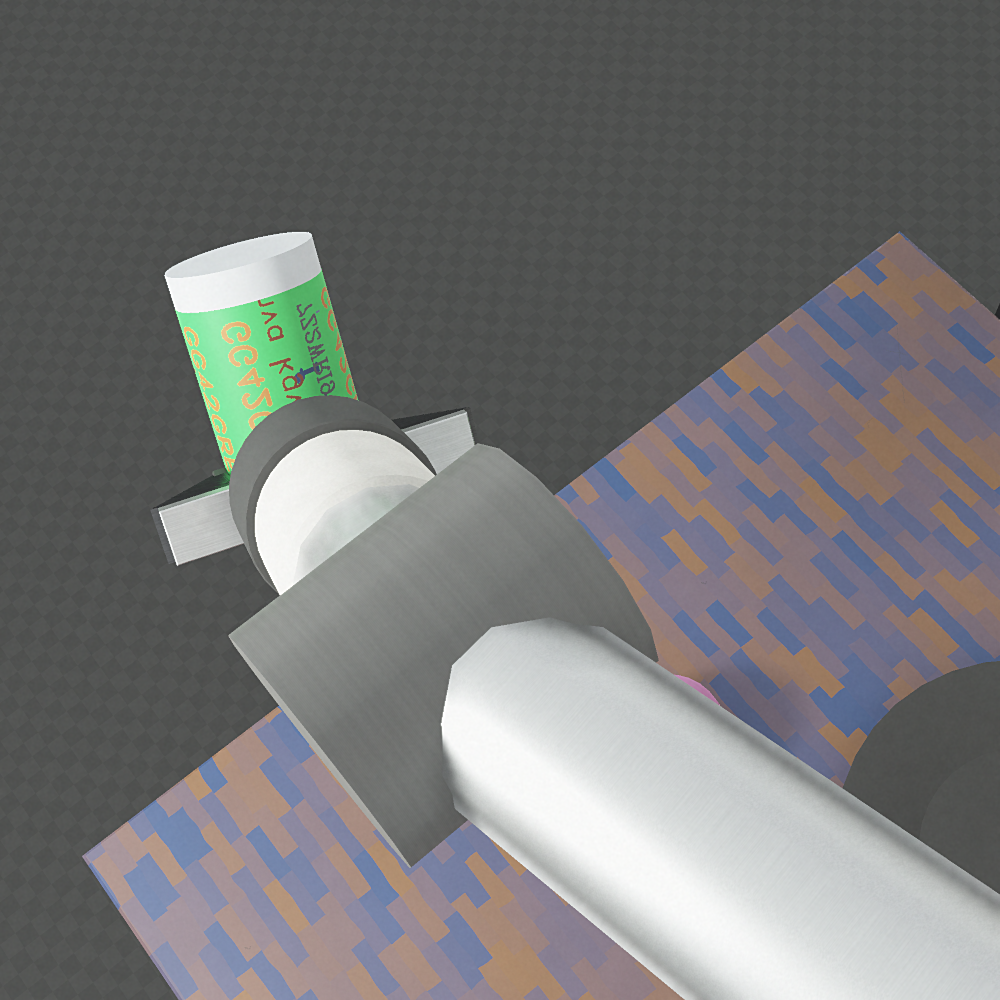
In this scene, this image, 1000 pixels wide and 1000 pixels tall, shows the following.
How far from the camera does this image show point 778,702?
0.940 metres

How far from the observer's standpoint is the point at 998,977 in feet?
1.080

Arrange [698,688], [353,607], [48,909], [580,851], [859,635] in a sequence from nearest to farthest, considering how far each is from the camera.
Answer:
[580,851], [353,607], [698,688], [859,635], [48,909]

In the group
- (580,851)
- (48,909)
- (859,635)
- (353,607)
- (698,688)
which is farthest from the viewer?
(48,909)

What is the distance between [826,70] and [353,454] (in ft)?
4.966

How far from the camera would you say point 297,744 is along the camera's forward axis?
37.39 inches

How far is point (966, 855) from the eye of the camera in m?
0.891

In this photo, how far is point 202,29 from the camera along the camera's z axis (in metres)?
1.985

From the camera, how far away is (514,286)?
5.888 ft

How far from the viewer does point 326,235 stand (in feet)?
6.042

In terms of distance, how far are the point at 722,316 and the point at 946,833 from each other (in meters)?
0.953

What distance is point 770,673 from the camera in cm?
94.8

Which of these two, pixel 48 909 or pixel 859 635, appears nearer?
pixel 859 635

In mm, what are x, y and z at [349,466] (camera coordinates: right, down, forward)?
(-52, -11, 527)

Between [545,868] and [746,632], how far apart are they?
0.579 metres

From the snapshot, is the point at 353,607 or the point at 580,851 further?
the point at 353,607

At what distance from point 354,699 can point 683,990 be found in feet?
0.367

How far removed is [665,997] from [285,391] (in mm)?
442

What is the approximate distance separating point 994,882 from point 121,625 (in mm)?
1039

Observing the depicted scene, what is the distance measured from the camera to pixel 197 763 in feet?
5.204

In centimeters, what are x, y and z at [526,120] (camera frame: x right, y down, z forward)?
(3.3, -46.7, 189.1)

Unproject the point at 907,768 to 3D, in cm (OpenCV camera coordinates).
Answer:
(24.0, 15.8, 90.7)
